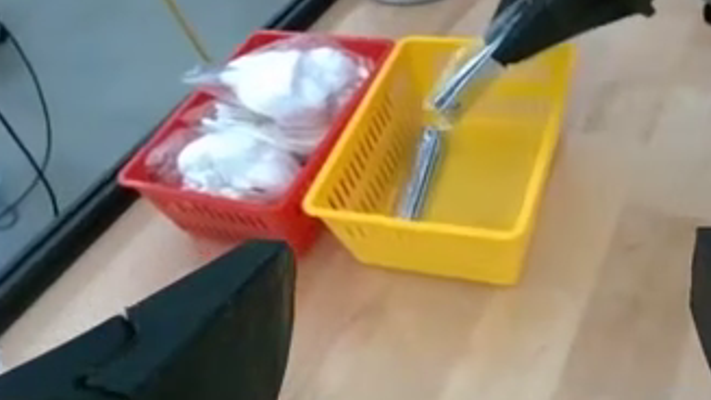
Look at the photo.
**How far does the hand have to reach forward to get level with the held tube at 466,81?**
approx. 0.256 m

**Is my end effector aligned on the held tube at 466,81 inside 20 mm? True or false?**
false

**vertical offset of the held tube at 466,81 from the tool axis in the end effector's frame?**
down 0.047 m

